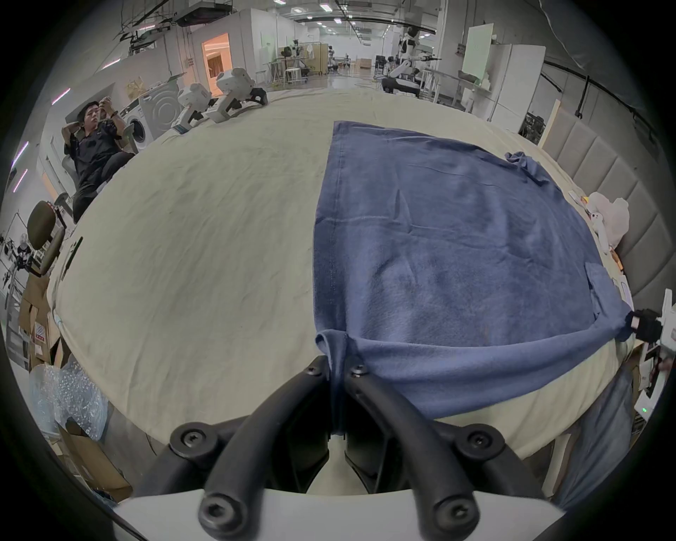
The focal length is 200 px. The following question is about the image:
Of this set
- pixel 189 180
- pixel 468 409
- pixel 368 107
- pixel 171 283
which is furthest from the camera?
pixel 368 107

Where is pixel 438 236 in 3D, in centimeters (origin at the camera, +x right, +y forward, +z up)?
(10.3, 18.9, 3.6)

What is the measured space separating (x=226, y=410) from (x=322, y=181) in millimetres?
248

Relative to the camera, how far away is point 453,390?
0.116 m

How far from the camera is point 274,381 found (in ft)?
0.386

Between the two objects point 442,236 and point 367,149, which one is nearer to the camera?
point 442,236

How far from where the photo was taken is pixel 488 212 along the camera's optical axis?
215 millimetres

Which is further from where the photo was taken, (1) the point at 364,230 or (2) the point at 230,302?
(1) the point at 364,230

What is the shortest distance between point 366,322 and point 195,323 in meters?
0.138

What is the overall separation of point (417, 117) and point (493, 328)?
0.573 metres

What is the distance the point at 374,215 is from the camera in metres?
0.199

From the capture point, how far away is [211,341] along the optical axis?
0.420ft

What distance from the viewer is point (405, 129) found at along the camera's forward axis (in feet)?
1.166

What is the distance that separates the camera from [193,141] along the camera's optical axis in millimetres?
361

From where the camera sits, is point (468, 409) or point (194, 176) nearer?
point (468, 409)

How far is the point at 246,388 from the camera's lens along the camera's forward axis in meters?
0.113

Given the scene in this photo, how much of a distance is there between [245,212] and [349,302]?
150mm

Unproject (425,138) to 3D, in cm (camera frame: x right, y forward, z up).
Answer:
(17.0, 31.2, 26.1)

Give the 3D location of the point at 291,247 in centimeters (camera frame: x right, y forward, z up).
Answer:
(-4.2, 17.5, 2.1)

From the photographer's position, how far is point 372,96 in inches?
22.25

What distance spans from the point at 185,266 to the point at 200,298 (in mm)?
46

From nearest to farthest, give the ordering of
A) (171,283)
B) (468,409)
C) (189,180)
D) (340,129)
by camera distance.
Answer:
(468,409), (171,283), (189,180), (340,129)
